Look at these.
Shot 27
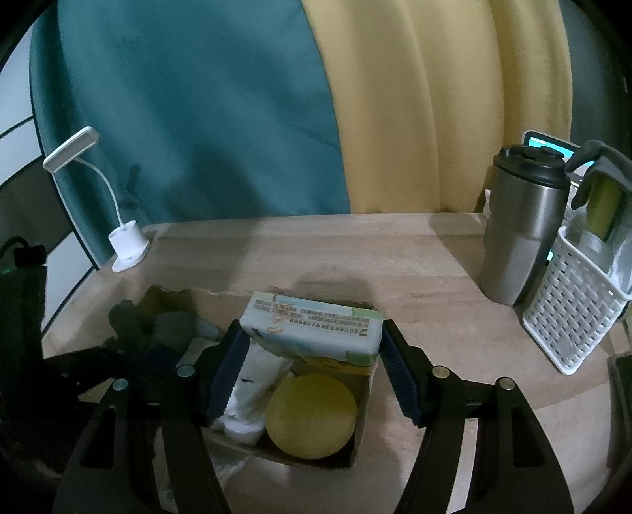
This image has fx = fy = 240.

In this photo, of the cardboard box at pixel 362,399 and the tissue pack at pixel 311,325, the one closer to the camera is the tissue pack.
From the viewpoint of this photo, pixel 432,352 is 20 centimetres away.
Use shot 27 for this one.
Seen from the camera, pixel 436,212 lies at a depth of 40 centimetres.
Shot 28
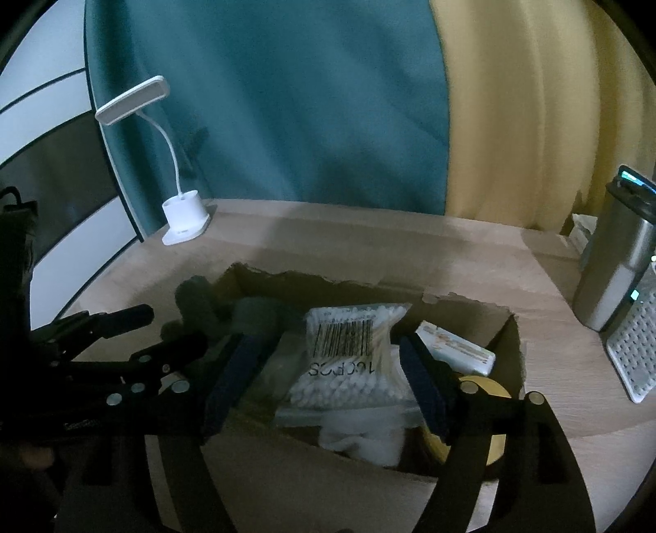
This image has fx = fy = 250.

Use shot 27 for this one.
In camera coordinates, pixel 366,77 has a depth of 27 centimetres.
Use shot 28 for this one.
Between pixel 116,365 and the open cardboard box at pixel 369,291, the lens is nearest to pixel 116,365.
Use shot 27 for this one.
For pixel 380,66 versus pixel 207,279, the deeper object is pixel 207,279.
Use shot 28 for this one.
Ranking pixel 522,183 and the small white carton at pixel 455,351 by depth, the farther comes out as pixel 522,183.
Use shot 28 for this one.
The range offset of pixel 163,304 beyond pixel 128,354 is 7 centimetres.
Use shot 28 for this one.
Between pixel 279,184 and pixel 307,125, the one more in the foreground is pixel 307,125.
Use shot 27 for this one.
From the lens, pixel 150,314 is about 24 centimetres away.
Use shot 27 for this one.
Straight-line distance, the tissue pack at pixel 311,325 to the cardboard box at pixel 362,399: 7 centimetres.
